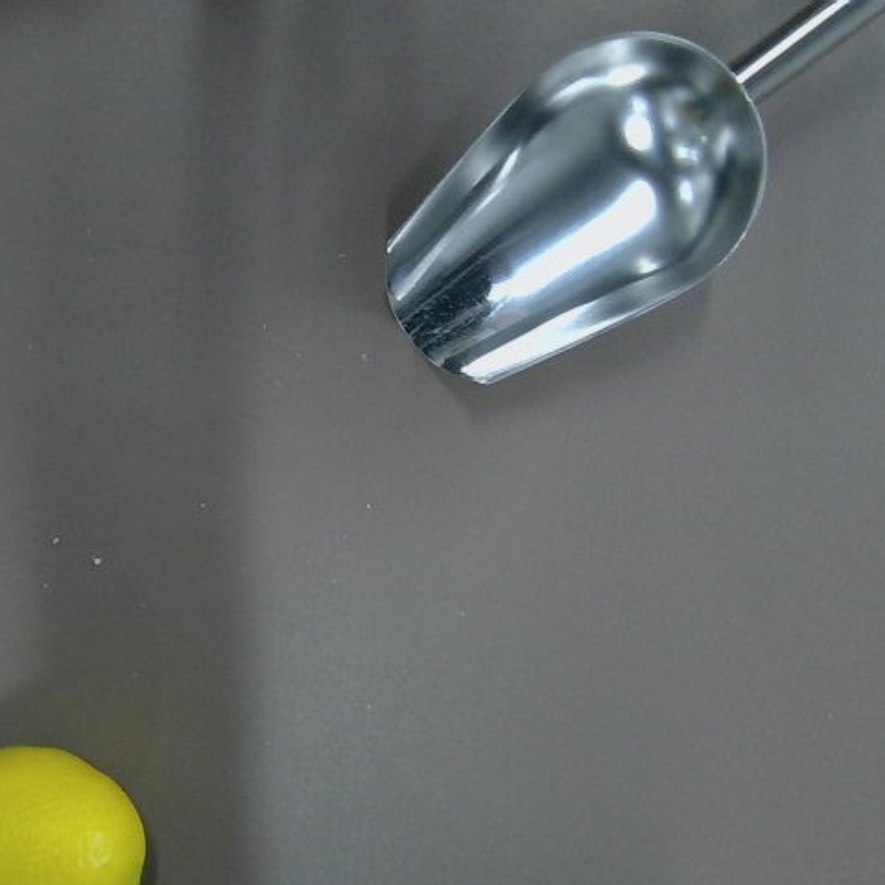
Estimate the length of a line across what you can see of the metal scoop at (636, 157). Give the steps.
Actual size ≈ 9.6 cm
Endpoints: (550, 71), (731, 252)
Size in pixels = √((731 - 550)² + (252 - 71)²) = 256 px
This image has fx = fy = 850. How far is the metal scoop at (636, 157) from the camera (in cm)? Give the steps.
Distance from the camera = focal length × actual size / size in pixels = 850 × 9.6 / 256 = 31.9 cm
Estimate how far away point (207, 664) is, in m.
0.37
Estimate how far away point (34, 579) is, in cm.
36.7
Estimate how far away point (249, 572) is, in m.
0.37
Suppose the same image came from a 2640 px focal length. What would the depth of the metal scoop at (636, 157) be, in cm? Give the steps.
Distance from the camera = focal length × actual size / size in pixels = 2640 × 9.6 / 256 = 99.0 cm
